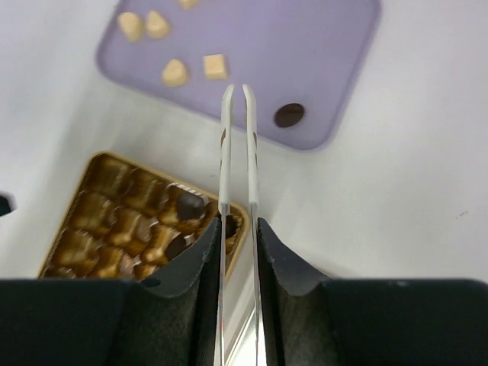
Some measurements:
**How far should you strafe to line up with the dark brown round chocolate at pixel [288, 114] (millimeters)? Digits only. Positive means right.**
+55

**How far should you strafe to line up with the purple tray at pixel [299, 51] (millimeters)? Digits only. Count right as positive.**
+72

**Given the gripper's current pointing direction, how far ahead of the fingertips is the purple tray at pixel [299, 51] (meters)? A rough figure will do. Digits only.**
0.27

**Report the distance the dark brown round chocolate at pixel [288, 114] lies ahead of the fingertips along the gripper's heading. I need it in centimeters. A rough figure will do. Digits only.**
20

